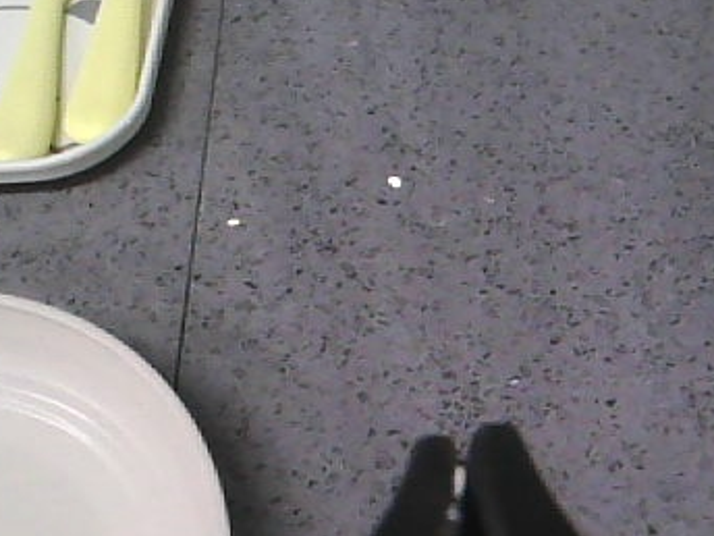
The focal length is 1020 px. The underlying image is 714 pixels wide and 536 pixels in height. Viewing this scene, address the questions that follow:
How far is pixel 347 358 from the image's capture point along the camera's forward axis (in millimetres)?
296

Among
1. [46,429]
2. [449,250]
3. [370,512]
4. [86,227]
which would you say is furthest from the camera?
[86,227]

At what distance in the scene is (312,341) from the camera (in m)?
0.301

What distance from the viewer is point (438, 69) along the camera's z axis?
0.368 m

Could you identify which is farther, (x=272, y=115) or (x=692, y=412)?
(x=272, y=115)

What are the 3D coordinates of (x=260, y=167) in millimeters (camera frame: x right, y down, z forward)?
(-32, -34, 348)

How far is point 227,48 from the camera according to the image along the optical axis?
388 mm

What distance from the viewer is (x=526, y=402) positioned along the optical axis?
0.914 feet

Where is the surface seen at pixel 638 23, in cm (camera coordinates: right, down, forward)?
(10.4, -9.1, 37.0)

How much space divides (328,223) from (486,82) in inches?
3.25

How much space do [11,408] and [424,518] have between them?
8.80 inches

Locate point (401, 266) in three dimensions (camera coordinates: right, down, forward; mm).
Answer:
(14, 0, 314)

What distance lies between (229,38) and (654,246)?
0.183 meters

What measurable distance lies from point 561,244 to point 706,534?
0.099 metres

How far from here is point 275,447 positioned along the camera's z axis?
11.12 inches

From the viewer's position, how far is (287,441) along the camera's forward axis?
28.3 centimetres

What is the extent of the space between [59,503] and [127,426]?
0.028 metres

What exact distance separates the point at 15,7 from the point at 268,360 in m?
0.203

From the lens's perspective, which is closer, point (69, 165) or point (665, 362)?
point (665, 362)

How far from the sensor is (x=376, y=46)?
1.247 ft

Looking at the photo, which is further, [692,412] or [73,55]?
[73,55]

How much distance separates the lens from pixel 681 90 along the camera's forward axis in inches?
13.60

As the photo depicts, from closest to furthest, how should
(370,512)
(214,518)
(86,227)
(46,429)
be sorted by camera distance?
(214,518)
(370,512)
(46,429)
(86,227)
